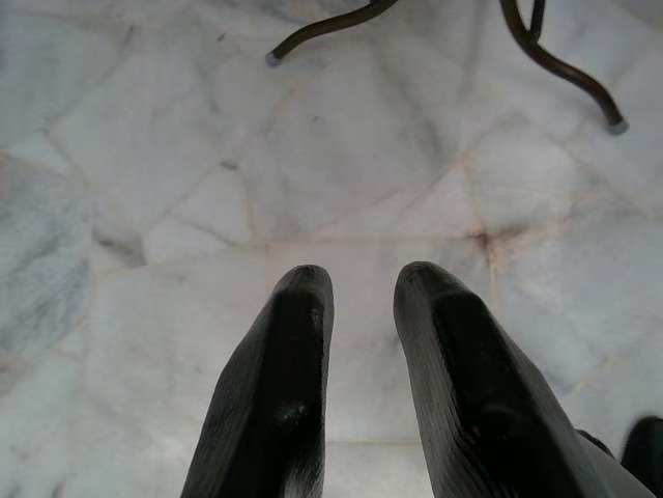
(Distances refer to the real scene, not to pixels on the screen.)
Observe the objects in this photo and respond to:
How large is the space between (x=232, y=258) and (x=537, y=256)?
1.693 ft

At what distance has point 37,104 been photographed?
2.832 ft

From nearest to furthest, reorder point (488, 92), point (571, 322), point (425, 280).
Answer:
point (425, 280)
point (571, 322)
point (488, 92)

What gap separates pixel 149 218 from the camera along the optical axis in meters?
0.79

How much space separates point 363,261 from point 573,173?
395mm

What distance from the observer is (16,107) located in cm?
86.5

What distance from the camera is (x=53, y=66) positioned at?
87.8 centimetres

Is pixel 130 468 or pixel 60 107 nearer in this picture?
pixel 130 468

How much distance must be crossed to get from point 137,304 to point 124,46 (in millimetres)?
548

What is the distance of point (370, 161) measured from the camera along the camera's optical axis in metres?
0.77

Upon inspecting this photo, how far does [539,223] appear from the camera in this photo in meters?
0.70

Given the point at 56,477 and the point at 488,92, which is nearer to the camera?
the point at 56,477

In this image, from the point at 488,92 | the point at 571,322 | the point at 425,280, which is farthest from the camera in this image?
the point at 488,92

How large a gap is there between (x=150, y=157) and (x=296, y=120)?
0.970 ft

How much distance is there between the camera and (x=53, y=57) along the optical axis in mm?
883

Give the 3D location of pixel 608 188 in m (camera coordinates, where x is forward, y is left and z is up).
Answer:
(0.708, -0.467, 0.104)

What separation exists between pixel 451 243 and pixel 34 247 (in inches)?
30.36

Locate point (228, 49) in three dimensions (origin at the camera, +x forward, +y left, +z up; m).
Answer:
(0.857, 0.215, 0.410)

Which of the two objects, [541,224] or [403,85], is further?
[403,85]

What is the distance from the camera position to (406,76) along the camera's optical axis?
823 millimetres

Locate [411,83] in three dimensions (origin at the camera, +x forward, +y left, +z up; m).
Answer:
(0.818, -0.153, 0.324)

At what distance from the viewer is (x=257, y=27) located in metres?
0.86

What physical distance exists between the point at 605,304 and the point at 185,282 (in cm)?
69.4
